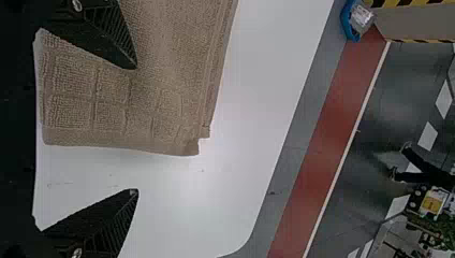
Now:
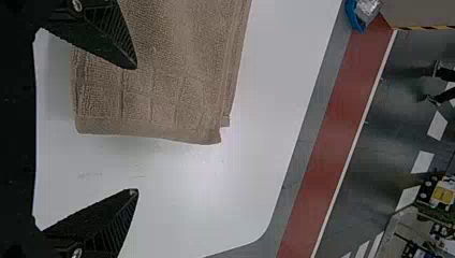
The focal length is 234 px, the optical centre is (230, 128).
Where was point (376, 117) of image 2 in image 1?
[368, 126]
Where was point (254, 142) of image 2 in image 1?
[236, 152]
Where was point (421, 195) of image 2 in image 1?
[410, 204]
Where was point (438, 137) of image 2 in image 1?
[428, 147]
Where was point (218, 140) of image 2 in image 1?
[196, 152]
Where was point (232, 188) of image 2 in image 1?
[212, 198]
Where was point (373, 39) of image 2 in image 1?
[367, 49]
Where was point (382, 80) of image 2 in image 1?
[375, 89]
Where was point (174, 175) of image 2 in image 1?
[151, 185]
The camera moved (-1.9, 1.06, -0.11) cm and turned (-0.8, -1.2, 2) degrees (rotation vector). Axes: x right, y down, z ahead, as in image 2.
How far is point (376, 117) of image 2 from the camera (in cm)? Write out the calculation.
Match in image 1: (368, 126)
Lens distortion: small
Corrected for the turn = (368, 126) rotated by (0.8, 1.2, -2) degrees = (375, 118)
Shift in x = 375 − 376 = -1 px, too small to triangulate
Estimated depth ≈ 291.4 cm
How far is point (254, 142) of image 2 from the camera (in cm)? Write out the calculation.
Match in image 1: (236, 152)
Lens distortion: small
Corrected for the turn = (236, 152) rotated by (0.8, 1.2, -2) degrees = (242, 148)
Shift in x = 242 − 254 = -12 px
Pixels from centre = 242 − 230 = 12 px
Depth = (focal length × move right − pixels from centre × move ahead) ÷ shift = (234 × (-1.9) − 12 × (-0.11)) ÷ (-12) = (-444.6 − (-1.32)) ÷ (-12) = -443.28 ÷ (-12) = 36.9 cm
